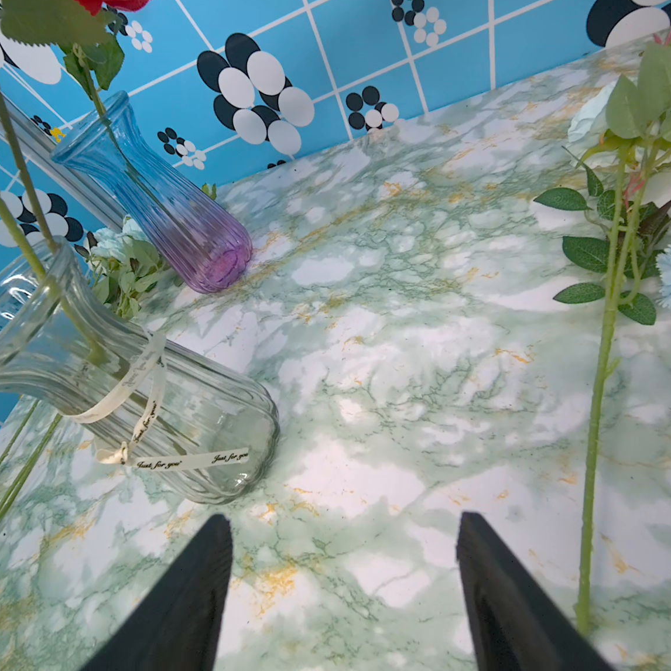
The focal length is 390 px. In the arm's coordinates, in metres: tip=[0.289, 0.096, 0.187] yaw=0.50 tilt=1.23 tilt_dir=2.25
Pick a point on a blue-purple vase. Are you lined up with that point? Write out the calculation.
Blue-purple vase: pixel (163, 212)
Where the gripper would land if lowered straight down: (478, 621)
Gap right in the picture ≈ -0.247 m
Gap up in the picture ≈ 0.345 m
Picture right, in the arm's axes = (cos(yaw), sin(yaw)) = (cos(0.50), sin(0.50)) = (0.878, 0.479)
Picture up, in the arm's axes = (-sin(yaw), cos(yaw)) = (-0.479, 0.878)
Move = gap right × picture right + gap up × picture up = -0.247 × (0.878, 0.479) + 0.345 × (-0.479, 0.878) = (-0.382, 0.185) m
New position = tip + move = (0.289, 0.096) + (-0.382, 0.185) = (-0.093, 0.281) m
Length of the move = √((-0.382)² + 0.185²) = 0.424 m
Lined up (within 0.02 m)? 0.424 ≥ 0.02, so no
